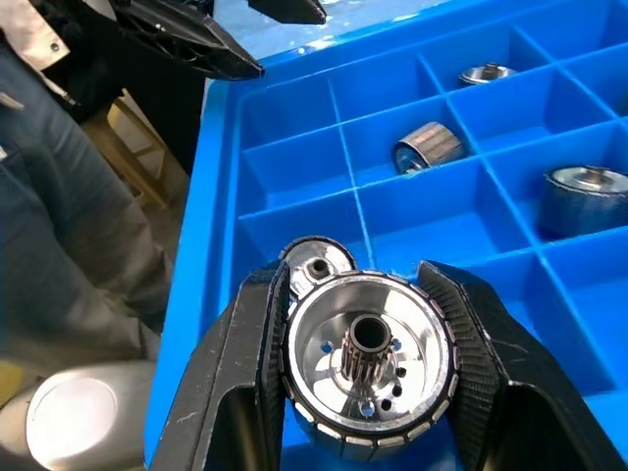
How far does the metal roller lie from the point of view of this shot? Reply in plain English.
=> From where the picture was taken, the metal roller is about 7.3 cm away.
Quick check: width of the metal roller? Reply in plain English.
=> The real width of the metal roller is roughly 3.3 cm.
